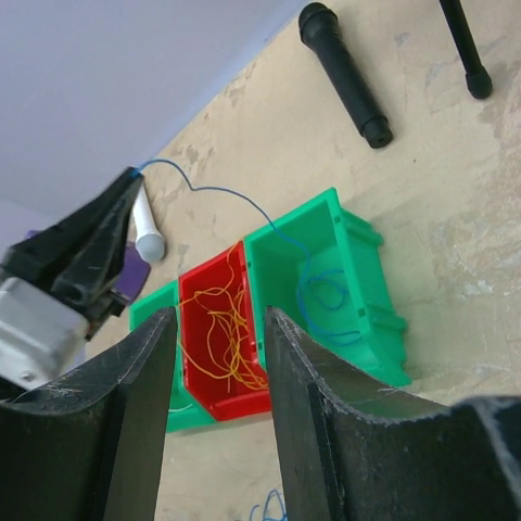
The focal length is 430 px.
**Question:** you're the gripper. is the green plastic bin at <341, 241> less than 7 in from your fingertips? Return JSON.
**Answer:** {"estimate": false}

